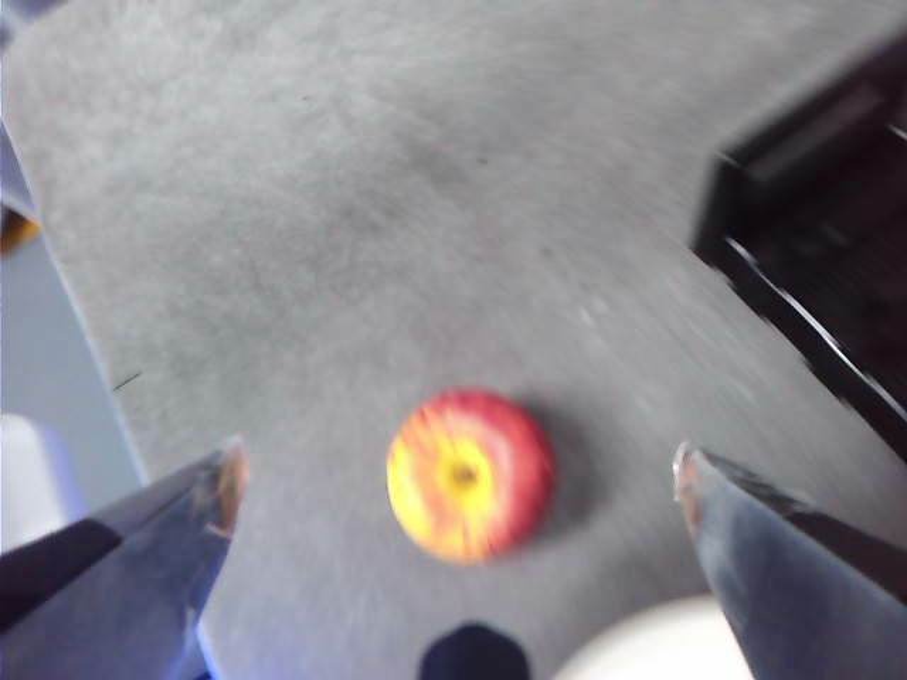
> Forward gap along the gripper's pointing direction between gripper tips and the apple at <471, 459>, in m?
About 0.099m.
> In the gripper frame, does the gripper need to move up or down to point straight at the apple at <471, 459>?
Down.
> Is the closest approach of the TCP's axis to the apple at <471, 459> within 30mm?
no
